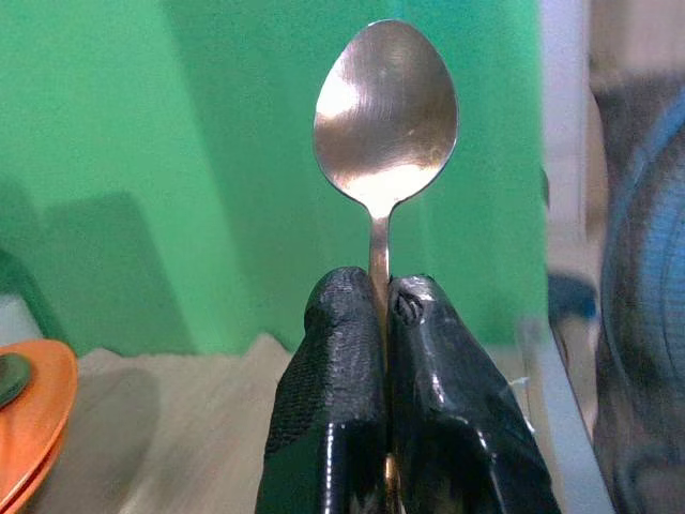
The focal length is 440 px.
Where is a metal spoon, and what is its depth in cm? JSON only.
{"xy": [384, 107], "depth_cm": 11.5}
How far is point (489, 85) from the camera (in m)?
0.27
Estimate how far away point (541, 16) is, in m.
0.26
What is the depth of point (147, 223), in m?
0.38
